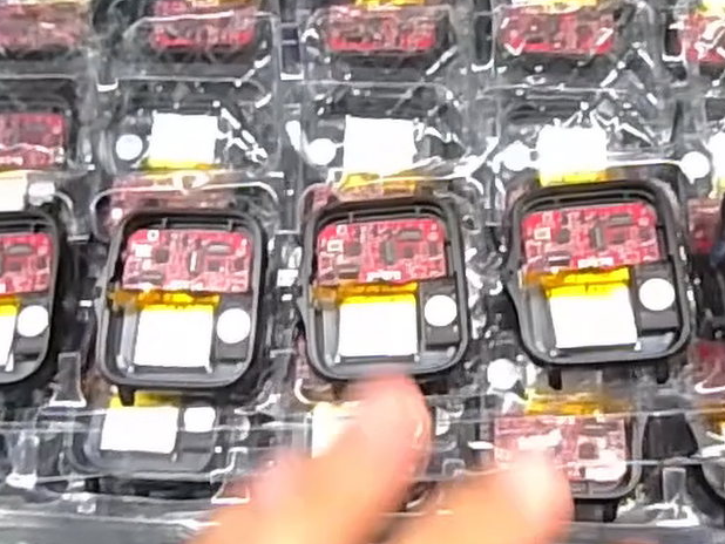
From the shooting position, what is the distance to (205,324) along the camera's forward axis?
202 mm

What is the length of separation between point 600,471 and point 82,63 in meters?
0.17

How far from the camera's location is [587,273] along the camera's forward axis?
0.635 ft

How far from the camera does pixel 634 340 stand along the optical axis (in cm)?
18.7

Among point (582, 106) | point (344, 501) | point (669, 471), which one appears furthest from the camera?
point (582, 106)

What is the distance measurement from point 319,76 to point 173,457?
0.336 ft

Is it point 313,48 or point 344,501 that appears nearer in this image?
point 344,501

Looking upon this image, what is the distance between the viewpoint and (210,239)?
0.675 feet

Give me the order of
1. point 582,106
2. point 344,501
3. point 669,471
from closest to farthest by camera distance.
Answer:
point 344,501 → point 669,471 → point 582,106

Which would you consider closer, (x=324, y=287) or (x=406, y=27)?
(x=324, y=287)

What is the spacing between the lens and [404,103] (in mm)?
214

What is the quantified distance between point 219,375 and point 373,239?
48mm

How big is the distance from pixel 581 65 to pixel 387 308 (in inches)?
3.17

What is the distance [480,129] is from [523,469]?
0.10 metres

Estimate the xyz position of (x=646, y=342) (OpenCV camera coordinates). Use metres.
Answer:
(0.063, 0.016, 0.188)

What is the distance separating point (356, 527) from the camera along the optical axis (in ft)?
0.44

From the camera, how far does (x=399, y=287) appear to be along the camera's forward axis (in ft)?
0.66

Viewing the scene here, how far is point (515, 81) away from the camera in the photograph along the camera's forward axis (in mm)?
218

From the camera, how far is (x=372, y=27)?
232mm

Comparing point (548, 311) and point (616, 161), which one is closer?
point (548, 311)

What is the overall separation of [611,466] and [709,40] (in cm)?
11.1

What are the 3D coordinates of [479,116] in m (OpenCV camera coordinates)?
(0.030, -0.040, 0.216)

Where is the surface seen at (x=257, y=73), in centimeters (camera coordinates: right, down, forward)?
(-2.8, -5.2, 22.3)
